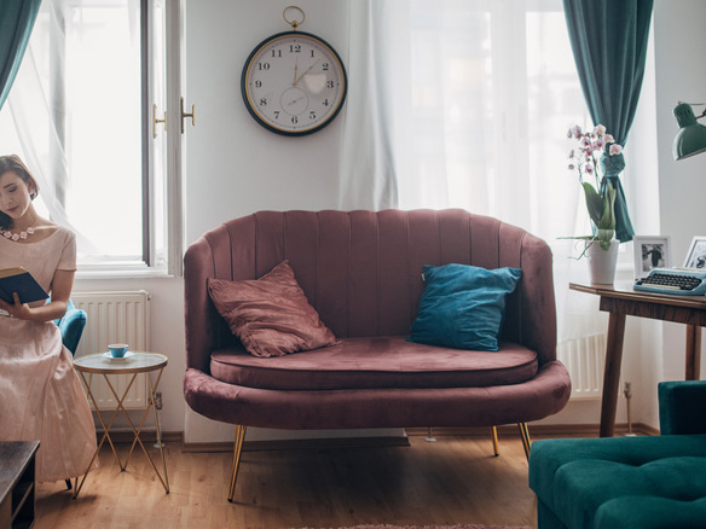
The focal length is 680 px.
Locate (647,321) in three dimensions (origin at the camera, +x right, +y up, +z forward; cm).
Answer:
(147, -29, 340)

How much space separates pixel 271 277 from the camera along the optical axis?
114 inches

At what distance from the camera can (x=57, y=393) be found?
8.01ft

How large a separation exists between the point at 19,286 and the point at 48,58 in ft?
4.65

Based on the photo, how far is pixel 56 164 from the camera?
326 centimetres

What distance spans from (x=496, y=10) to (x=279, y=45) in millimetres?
1063

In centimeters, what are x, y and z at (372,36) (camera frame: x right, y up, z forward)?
(9, 108, 322)

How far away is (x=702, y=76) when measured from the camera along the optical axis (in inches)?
131

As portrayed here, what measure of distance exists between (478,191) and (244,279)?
122 cm

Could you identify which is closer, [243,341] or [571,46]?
[243,341]

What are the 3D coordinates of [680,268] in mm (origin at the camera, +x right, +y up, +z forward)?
(1271, -17, 2637)

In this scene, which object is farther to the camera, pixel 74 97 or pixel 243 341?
pixel 74 97

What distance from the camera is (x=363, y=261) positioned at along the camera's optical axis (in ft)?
9.99

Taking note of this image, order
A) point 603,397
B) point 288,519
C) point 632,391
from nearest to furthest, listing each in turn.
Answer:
point 288,519 → point 603,397 → point 632,391

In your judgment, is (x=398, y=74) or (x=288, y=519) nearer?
(x=288, y=519)

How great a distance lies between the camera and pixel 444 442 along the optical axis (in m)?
3.21

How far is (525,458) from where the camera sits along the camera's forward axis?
2974 millimetres

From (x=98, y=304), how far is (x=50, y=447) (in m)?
0.90

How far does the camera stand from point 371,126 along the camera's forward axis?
10.6 feet

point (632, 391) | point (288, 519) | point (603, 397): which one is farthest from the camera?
point (632, 391)

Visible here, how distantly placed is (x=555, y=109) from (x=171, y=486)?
2478 millimetres

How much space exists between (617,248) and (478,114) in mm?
934

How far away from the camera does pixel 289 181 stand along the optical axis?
10.7 feet
